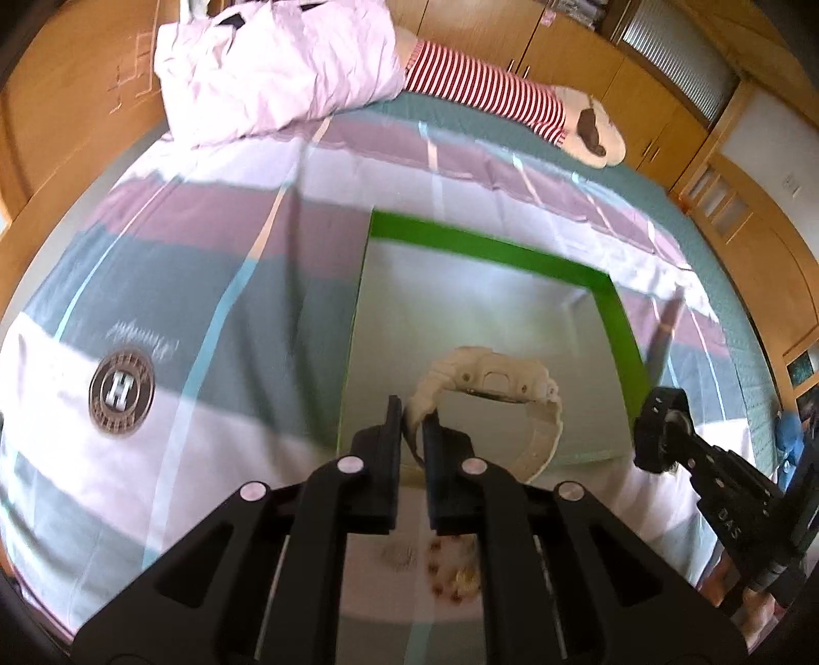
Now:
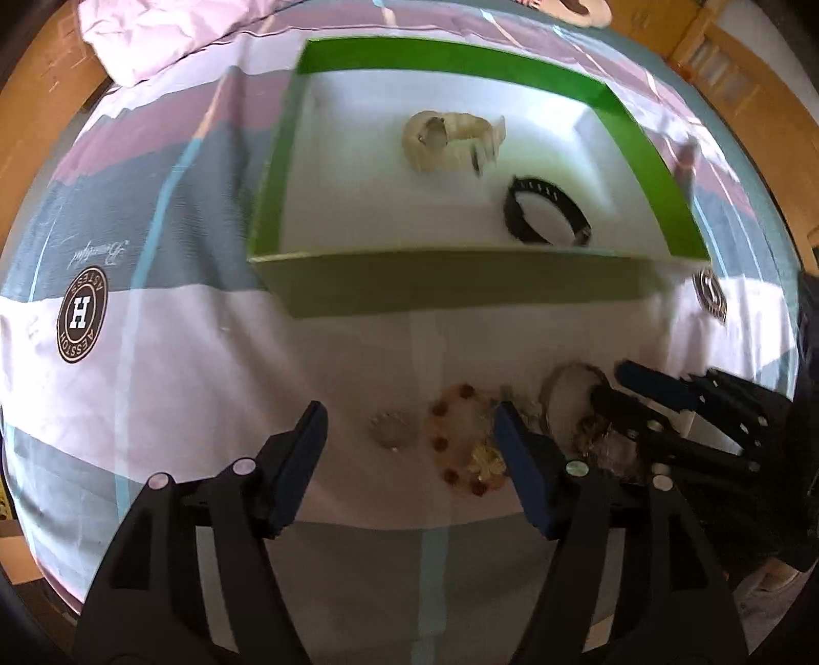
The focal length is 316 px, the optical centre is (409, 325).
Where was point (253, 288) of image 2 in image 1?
[306, 437]
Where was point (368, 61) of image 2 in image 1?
[419, 239]
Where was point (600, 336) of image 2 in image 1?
hidden
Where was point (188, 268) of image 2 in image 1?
[242, 397]
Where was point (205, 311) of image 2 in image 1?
[259, 444]
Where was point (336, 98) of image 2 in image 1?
[383, 262]
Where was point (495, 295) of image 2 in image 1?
hidden
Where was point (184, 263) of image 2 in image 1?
[239, 391]
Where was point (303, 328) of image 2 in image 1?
hidden
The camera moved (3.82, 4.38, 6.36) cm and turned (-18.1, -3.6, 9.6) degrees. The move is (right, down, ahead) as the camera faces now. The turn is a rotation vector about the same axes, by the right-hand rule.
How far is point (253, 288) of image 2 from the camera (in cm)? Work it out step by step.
Same point in image 1: (306, 437)
Lens distortion: too large to triangulate
Estimated depth ≈ 17.2 cm
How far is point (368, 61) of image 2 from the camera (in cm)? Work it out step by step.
Same point in image 1: (419, 239)
Lens distortion: too large to triangulate
Estimated depth ≈ 18.5 cm
